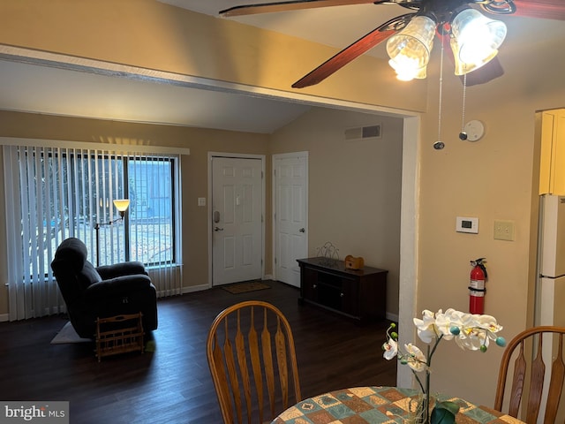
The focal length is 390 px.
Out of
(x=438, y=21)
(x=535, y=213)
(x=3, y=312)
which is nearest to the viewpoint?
(x=438, y=21)

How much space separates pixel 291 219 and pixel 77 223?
284cm

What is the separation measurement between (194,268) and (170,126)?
1.99 metres

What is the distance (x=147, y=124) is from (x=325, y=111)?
7.62 feet

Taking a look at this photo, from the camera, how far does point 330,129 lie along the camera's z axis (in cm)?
514

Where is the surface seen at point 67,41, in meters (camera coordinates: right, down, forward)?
(-0.79, -0.63, 1.45)

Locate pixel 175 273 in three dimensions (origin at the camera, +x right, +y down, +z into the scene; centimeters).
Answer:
(-146, 84, 536)

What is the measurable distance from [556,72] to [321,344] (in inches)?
112

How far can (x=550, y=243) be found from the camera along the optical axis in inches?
86.4

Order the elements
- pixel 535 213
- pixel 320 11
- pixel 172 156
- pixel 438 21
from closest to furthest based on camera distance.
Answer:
pixel 438 21
pixel 320 11
pixel 535 213
pixel 172 156

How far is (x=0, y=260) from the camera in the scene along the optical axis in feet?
14.0

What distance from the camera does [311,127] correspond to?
5449 mm

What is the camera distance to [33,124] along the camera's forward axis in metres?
4.36

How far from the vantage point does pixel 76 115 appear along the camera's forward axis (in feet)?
14.9

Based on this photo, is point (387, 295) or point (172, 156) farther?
point (172, 156)

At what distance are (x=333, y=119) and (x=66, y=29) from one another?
13.0 ft

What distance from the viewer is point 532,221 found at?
2.21m

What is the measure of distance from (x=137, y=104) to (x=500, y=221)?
3.94 m

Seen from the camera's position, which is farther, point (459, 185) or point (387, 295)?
point (387, 295)

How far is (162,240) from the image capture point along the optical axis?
5305 millimetres

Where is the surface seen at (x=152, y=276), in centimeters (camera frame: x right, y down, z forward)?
(-172, 85, 520)

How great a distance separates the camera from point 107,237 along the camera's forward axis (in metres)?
4.79
